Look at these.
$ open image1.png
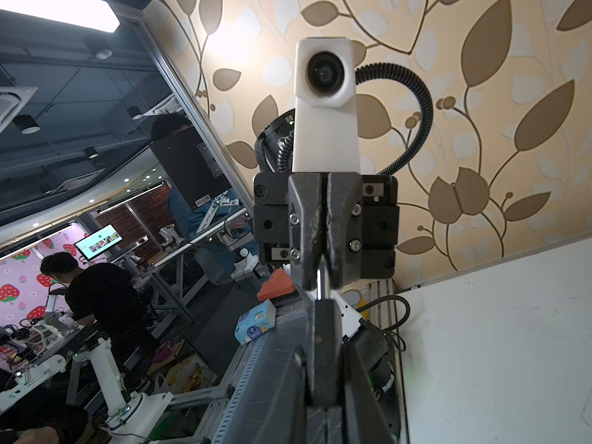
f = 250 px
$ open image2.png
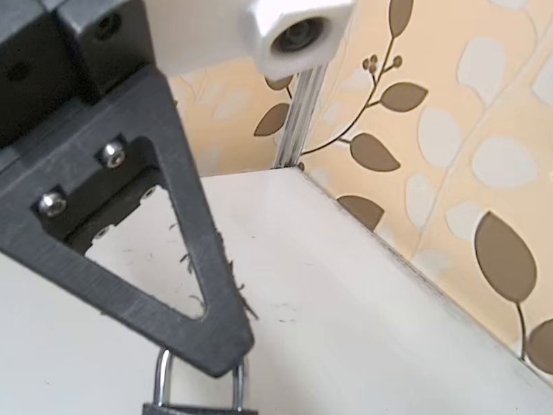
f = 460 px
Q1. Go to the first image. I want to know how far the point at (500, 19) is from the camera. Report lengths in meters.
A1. Close to 0.458 m.

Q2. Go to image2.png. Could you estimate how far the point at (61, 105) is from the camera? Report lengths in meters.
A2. The point at (61, 105) sits about 0.119 m away.

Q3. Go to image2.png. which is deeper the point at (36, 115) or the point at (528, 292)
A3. Looks like the point at (528, 292).

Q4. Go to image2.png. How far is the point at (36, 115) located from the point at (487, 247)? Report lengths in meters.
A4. It comes to 0.682 m.

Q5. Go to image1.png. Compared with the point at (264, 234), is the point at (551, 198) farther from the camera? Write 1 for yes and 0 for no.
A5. 1

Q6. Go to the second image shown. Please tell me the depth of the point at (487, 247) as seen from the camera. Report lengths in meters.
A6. That's 0.694 m.

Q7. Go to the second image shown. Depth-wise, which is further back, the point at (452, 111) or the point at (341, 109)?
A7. That would be the point at (341, 109).

